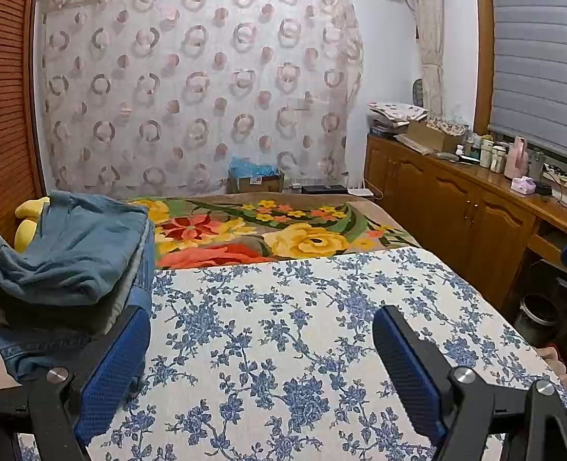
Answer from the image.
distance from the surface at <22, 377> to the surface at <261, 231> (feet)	3
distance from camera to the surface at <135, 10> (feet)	5
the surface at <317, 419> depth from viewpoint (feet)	1
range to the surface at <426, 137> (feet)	6
